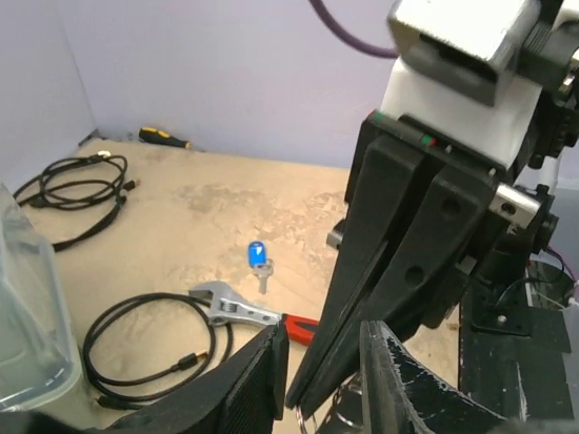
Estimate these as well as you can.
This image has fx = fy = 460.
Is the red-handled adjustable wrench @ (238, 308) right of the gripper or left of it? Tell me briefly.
Left, no doubt.
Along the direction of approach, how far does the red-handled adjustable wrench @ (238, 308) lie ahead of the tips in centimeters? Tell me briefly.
Something like 22.7 centimeters.
